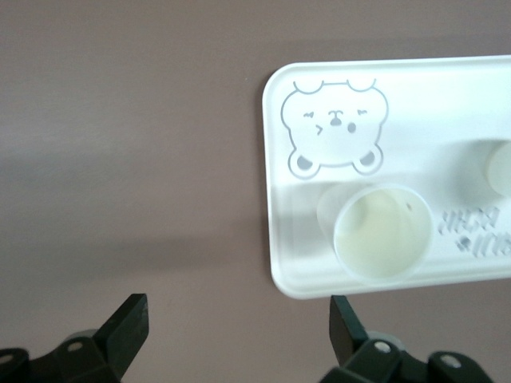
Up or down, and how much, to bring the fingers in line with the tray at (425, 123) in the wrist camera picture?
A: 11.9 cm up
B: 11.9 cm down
A: 11.9 cm up

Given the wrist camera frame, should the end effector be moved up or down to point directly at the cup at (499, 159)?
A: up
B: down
A: up

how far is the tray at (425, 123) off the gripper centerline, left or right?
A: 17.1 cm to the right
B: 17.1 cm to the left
A: 17.1 cm to the right

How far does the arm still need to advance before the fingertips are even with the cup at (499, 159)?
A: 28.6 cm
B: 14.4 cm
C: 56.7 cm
B: 14.4 cm

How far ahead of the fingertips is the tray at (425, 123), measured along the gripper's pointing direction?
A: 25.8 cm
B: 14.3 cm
B: 14.3 cm

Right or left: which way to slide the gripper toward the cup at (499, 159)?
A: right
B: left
A: right

